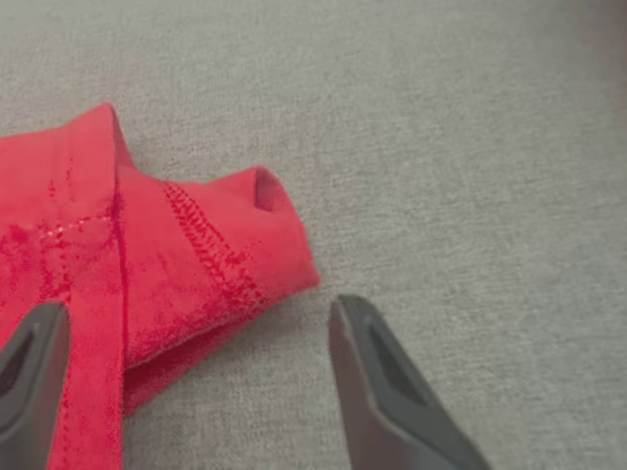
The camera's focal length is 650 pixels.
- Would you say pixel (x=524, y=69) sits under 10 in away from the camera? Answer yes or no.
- Yes.
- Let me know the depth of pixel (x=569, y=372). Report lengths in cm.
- Estimated at 14.7 cm.
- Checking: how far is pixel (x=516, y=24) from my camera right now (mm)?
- Its depth is about 226 mm.
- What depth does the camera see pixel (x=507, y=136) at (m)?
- 0.192 m.
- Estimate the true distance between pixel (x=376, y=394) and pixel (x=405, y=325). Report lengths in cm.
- Around 6.9 cm, point to point.
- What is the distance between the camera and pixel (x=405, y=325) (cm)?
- It's about 15.7 cm away.
